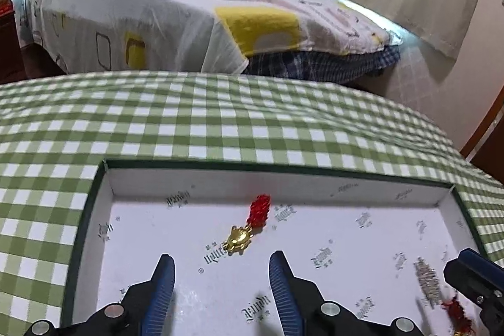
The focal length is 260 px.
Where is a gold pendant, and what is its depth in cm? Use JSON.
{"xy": [239, 240], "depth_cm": 16.3}
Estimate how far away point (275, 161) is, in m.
0.22
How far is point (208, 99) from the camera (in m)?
0.28
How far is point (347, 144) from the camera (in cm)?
24.0
